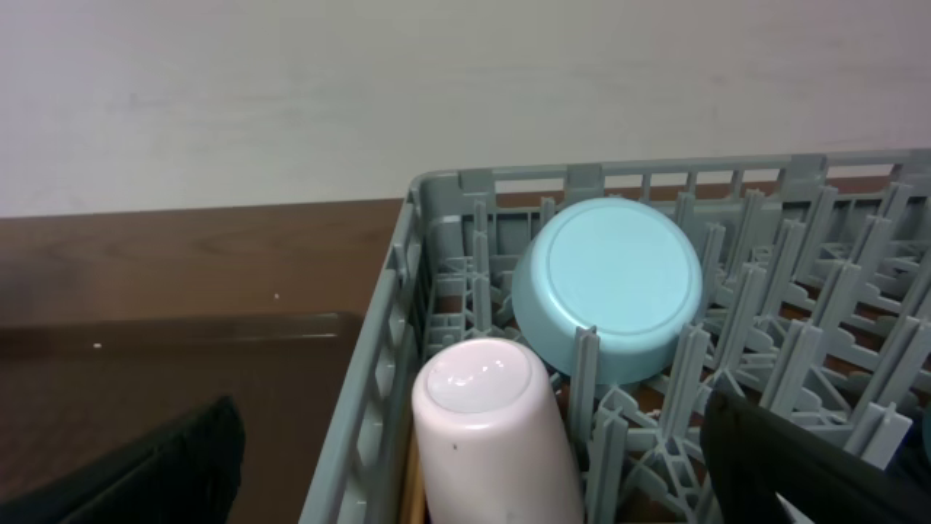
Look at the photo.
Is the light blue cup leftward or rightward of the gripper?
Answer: Right
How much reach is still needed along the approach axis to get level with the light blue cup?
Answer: Roughly 16.9 cm
